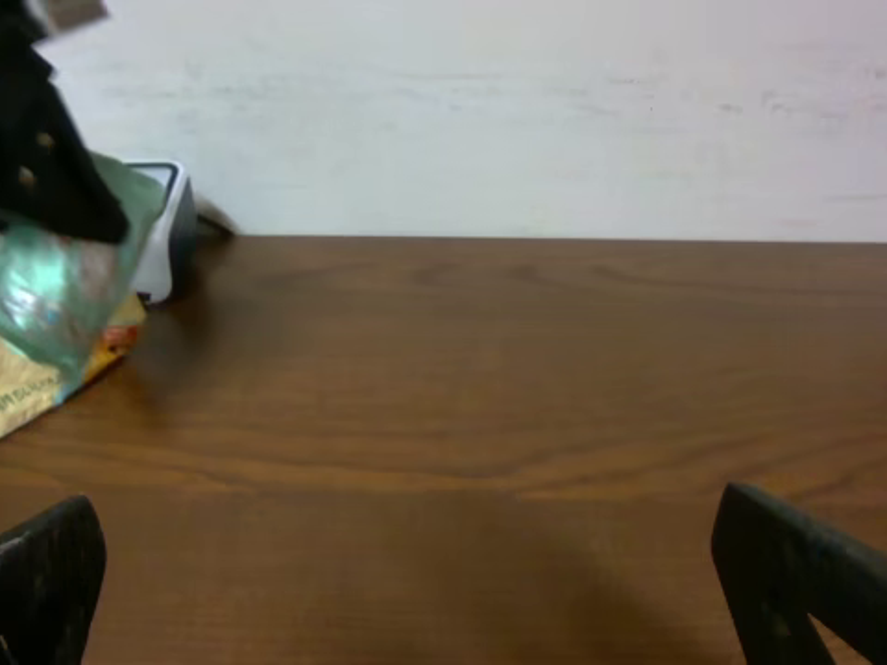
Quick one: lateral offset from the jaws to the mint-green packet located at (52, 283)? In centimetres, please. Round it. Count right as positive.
-16
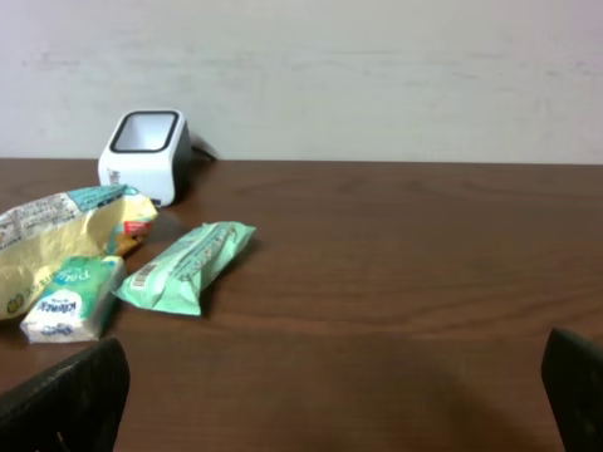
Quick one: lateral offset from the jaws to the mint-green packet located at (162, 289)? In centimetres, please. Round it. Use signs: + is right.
-13
